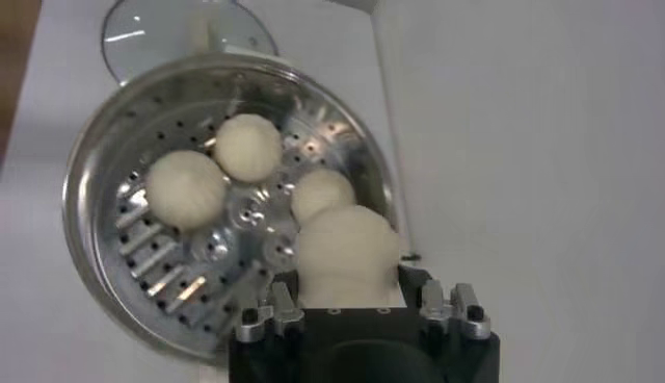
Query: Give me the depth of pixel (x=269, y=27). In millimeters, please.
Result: It's about 673 mm away.
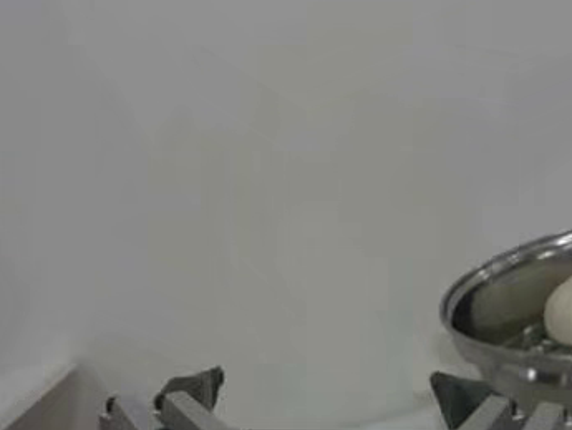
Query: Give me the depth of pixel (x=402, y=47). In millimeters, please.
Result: It's about 660 mm away.
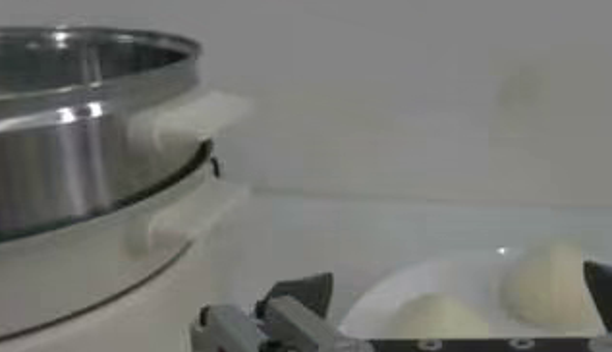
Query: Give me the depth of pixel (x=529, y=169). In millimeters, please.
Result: It's about 723 mm away.
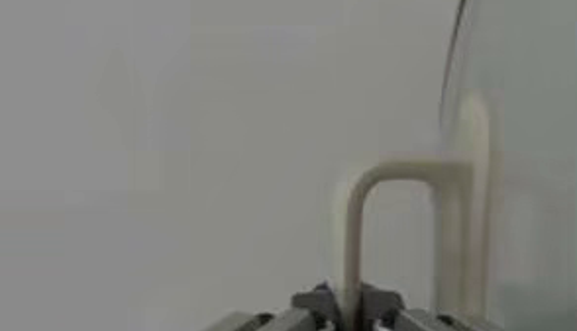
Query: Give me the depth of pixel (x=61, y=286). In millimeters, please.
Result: It's about 546 mm away.
